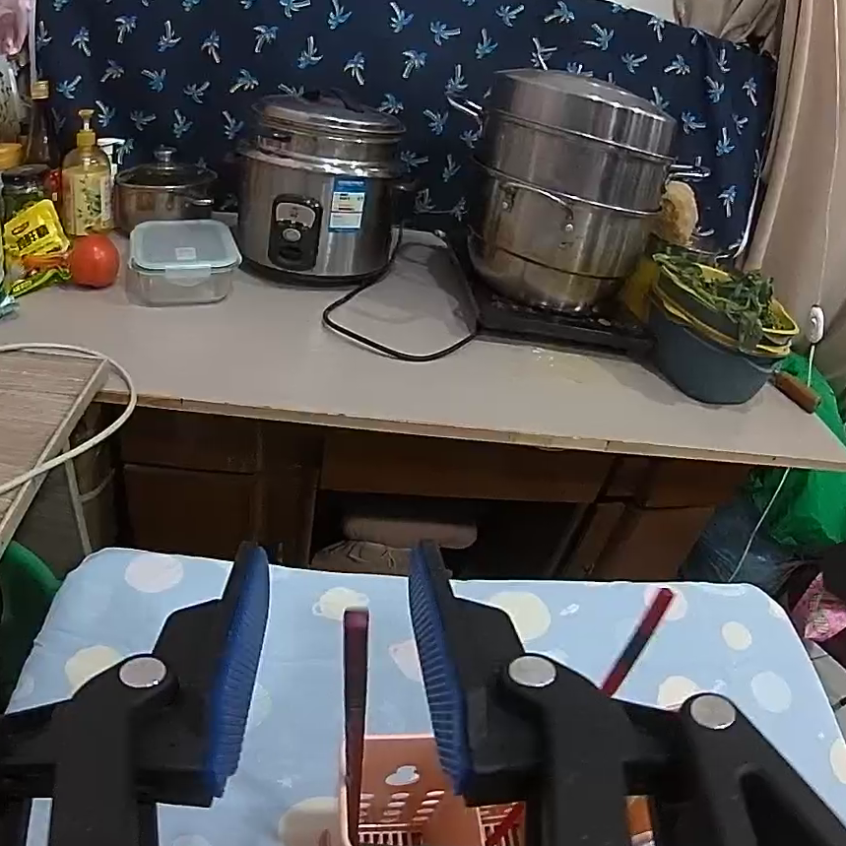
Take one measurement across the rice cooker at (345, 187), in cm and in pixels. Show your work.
Actual size ≈ 25.5 cm
Edges: (239, 187), (410, 187)
Size in pixels = 410 - 239 = 171 px
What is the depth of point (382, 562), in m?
1.151
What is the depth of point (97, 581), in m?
0.457
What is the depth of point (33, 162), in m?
0.879
